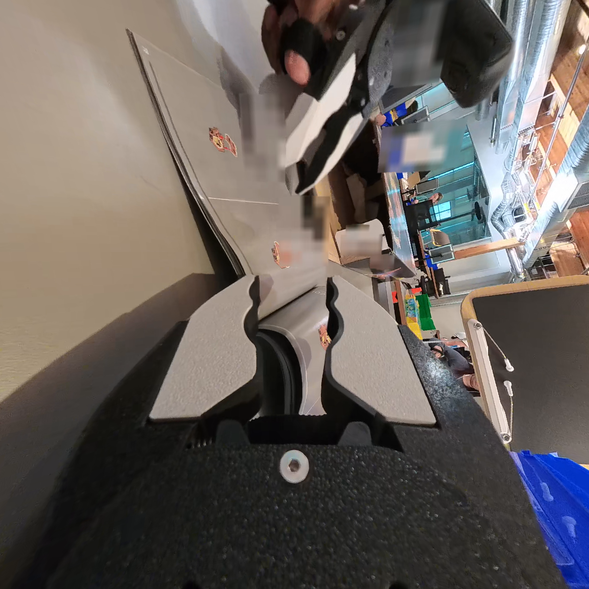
does the point at 511,28 exceed 740 cm in distance from the camera
Reply YES or NO.

NO

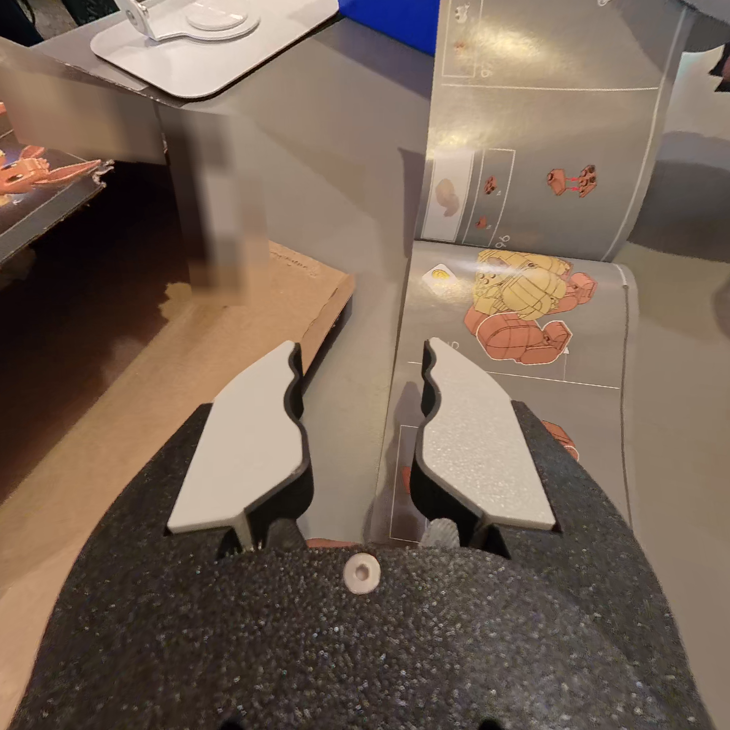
does the point at 334,399 exceed 23 cm in distance from the camera
Reply YES or NO.

NO

